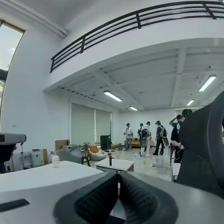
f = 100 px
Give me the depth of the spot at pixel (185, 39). 1.09 m
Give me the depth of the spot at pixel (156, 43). 1.31 m
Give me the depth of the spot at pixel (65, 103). 3.76 m
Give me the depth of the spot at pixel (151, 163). 3.29 m
